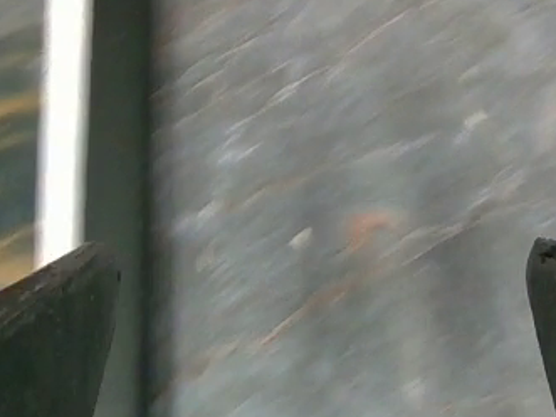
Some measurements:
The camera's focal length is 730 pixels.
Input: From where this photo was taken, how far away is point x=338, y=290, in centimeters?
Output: 24.1
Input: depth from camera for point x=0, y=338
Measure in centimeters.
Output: 10.0
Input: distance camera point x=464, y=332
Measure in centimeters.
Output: 23.5
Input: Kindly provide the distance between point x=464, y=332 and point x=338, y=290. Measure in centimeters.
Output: 4.3
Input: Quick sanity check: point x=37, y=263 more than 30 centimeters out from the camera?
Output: Nope
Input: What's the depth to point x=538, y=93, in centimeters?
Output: 24.6
